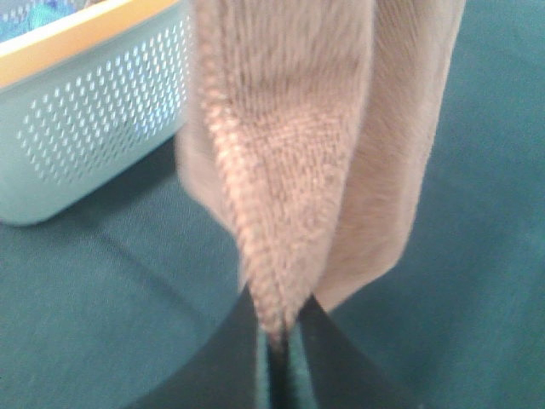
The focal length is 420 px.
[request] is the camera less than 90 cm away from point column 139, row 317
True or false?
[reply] true
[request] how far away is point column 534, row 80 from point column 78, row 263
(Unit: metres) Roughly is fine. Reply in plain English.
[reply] Measured point to point, point column 78, row 263 and point column 534, row 80 are 0.64 m apart.
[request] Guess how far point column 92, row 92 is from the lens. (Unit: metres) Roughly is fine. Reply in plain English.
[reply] The camera is separated from point column 92, row 92 by 0.38 m.
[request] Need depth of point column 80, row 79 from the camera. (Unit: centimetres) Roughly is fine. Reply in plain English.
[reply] The z-distance from the camera to point column 80, row 79 is 36 cm.
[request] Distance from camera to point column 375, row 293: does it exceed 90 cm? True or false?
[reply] false
